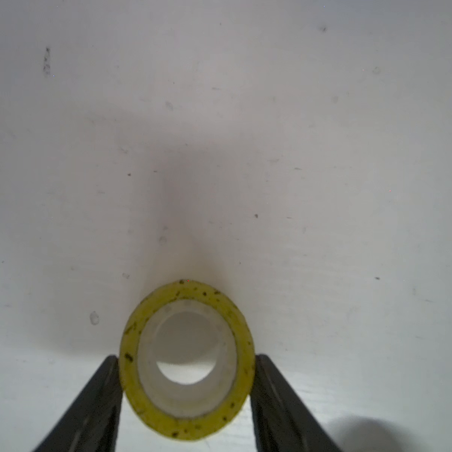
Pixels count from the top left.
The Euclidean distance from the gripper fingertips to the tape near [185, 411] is 14 millimeters.
